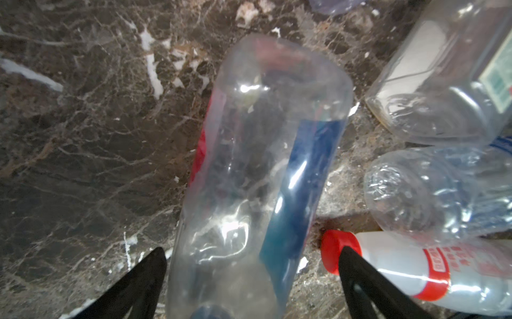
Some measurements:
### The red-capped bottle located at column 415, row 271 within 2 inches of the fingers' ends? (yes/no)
No

